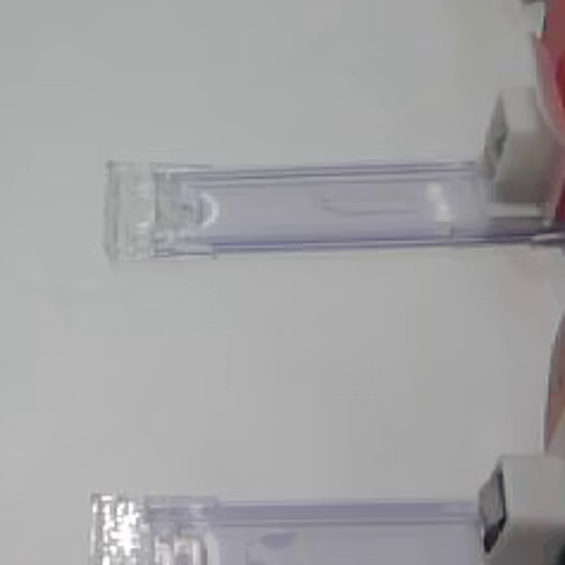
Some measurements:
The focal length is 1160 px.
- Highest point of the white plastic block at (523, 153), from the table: 43 mm.
